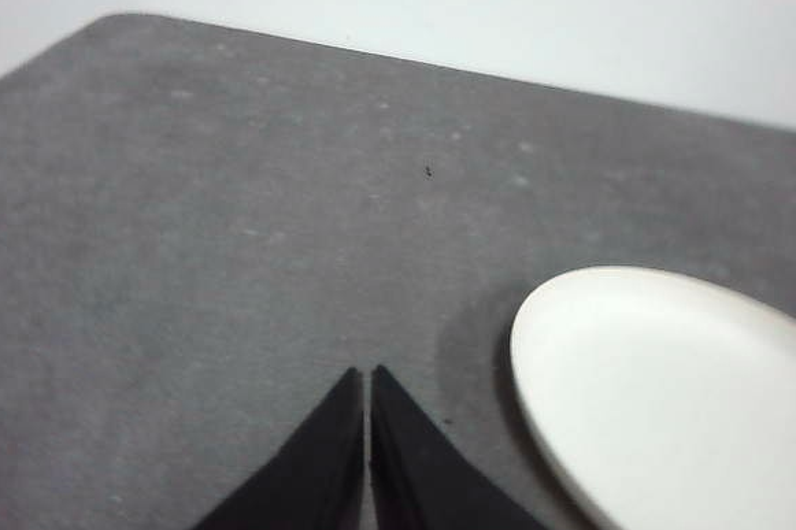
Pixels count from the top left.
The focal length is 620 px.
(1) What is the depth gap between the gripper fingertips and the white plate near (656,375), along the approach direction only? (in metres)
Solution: 0.17
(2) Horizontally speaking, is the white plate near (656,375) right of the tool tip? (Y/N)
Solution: Y
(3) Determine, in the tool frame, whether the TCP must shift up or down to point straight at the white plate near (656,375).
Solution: down
